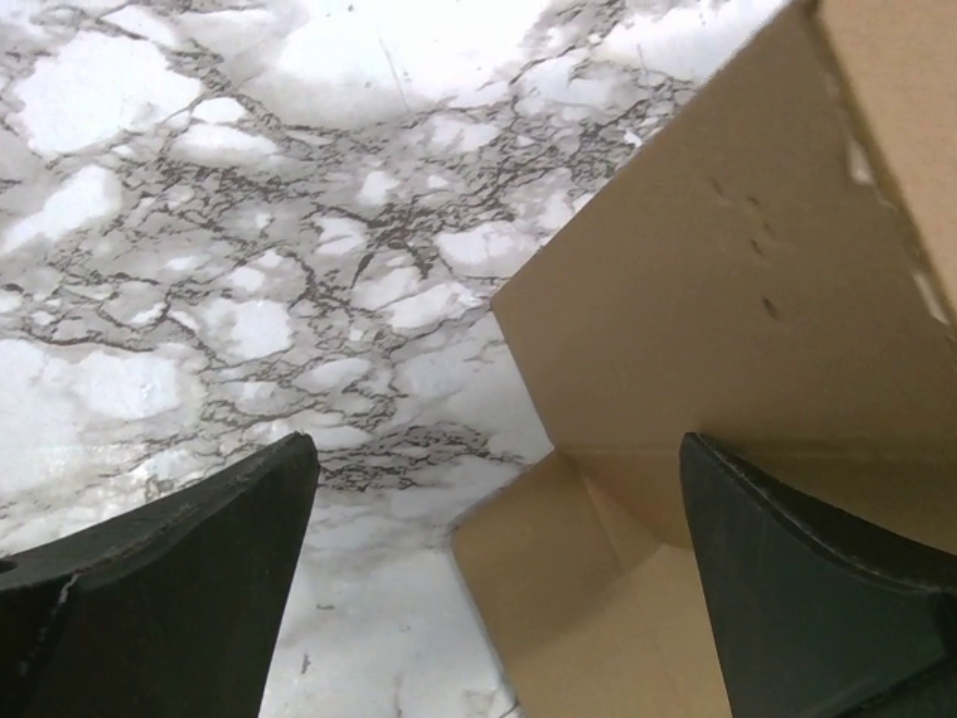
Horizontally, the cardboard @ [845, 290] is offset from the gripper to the right.
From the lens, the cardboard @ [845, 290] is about 95 mm away.
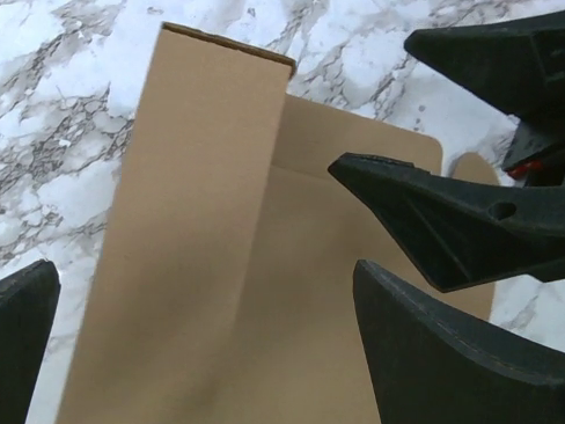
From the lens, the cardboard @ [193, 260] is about 206 mm away.
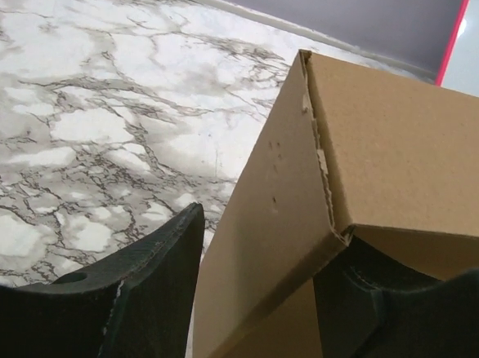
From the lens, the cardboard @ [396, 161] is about 100 mm away.
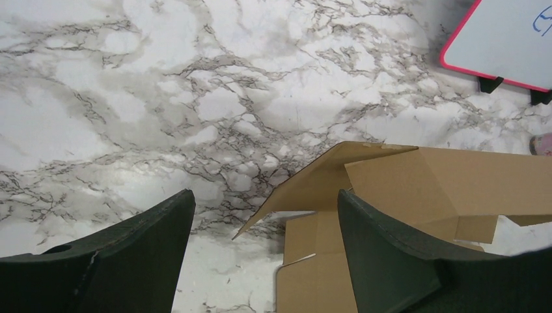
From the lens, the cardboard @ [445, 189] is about 196 mm away.
